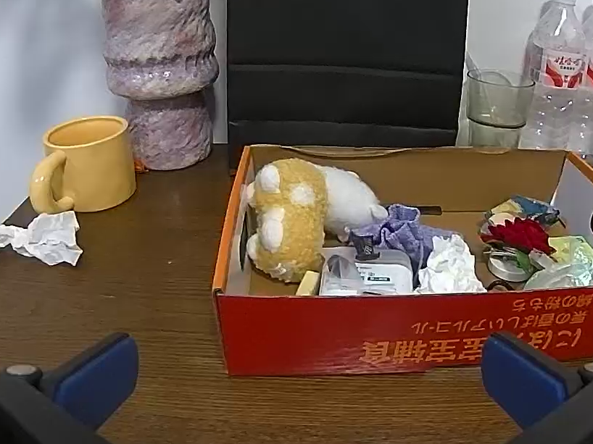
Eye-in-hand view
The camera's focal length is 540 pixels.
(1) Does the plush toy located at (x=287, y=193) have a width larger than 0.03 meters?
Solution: Yes
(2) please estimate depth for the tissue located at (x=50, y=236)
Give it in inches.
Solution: The camera is 18.5 inches from the tissue located at (x=50, y=236).
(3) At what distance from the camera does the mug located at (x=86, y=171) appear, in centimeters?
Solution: About 51.9 centimeters.
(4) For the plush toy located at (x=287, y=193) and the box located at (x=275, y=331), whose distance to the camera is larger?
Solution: It's the plush toy.
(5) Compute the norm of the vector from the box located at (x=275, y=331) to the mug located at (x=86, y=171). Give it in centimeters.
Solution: Just about 30.6 centimeters.
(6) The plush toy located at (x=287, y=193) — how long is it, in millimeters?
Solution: Around 98 millimeters, longest side.
